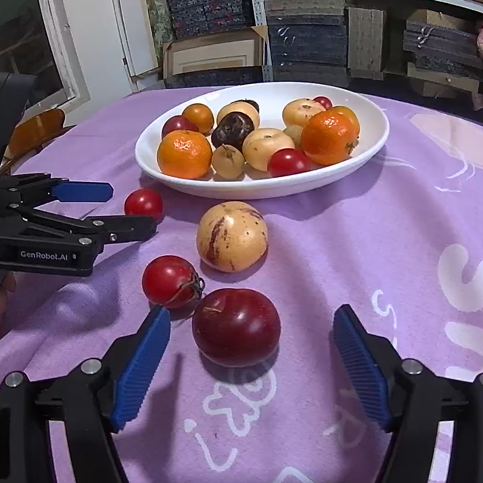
Query: To tow the red tomato at 144,202 farther from the dark red plum, which way should the robot drag it, left or right?
Result: left
Query: After rotating the photo 90 degrees clockwise, is the red tomato at 144,202 lower or higher than the dark red plum?
Result: higher
Query: If someone wrongly assumed the dark red plum and the red tomato at 144,202 were equally far from the camera, would they overestimate or underestimate how big the red tomato at 144,202 is compared with the dark red plum?
Result: underestimate
Query: Does `assert z(the red tomato at 144,202) >= z(the dark red plum)` pass, with z the distance along the camera's optical axis?
Result: yes
